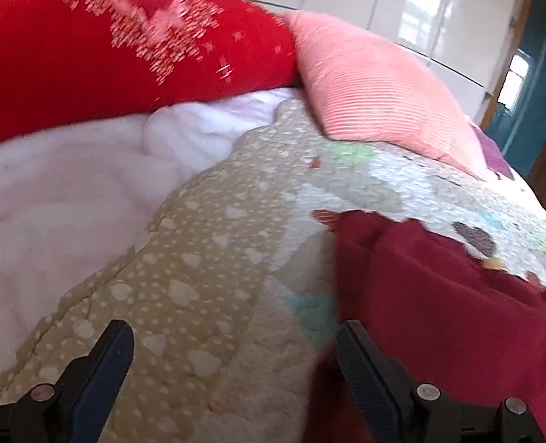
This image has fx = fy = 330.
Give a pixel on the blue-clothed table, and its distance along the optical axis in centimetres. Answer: I can't spot any blue-clothed table.
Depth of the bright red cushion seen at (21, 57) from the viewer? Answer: around 20.4 cm
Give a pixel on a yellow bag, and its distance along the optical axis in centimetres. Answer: I can't answer that: there isn't a yellow bag in the photo.
